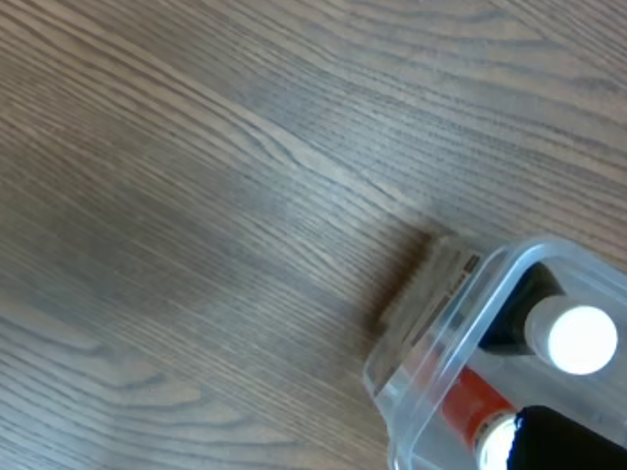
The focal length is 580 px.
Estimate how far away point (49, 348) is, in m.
0.343
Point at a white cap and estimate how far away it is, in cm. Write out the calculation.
Pixel: (570, 329)
Edges: (559, 369), (582, 303)
Size in the image = sqrt((582 - 559)^2 + (369 - 303)^2) = 70 px
Real size: about 2.9 cm
Depth = focal length * real size / size in the image = 580 * 2.9 / 70 = 24.0 cm
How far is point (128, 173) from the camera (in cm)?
33.3
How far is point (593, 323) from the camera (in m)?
0.238
